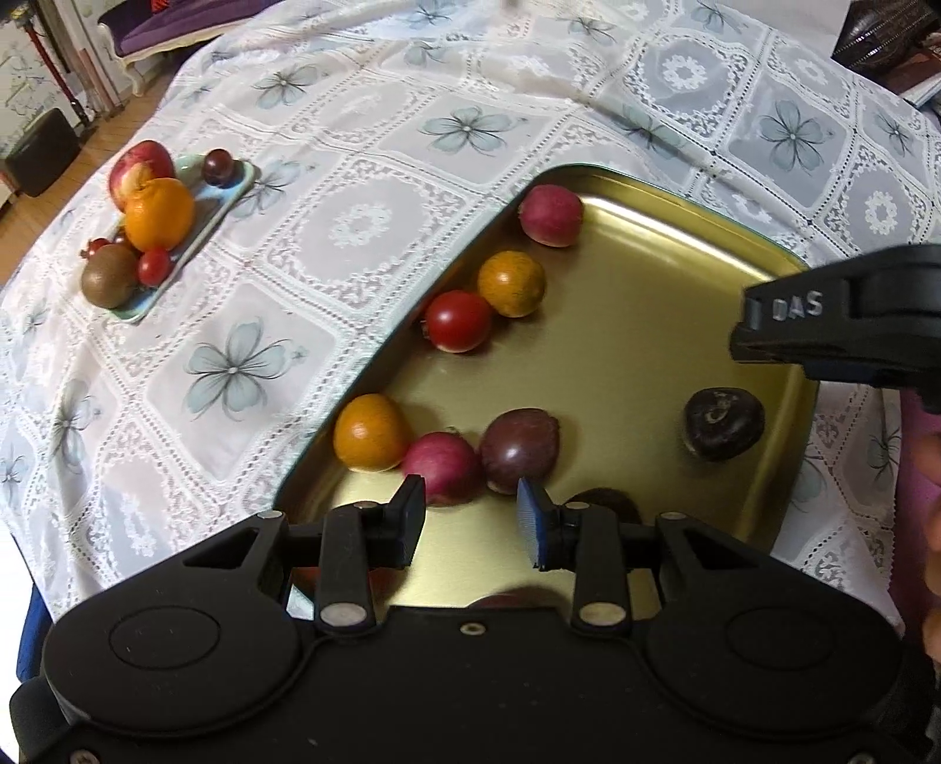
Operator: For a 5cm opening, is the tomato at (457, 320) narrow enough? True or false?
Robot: true
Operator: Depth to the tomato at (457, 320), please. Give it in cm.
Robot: about 22.7cm
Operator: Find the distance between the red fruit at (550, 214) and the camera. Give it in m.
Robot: about 0.253m
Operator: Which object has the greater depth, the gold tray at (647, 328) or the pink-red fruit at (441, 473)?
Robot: the gold tray
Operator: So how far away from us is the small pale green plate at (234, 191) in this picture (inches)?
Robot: about 13.2in
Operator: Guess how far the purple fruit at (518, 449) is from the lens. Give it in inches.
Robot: about 7.6in
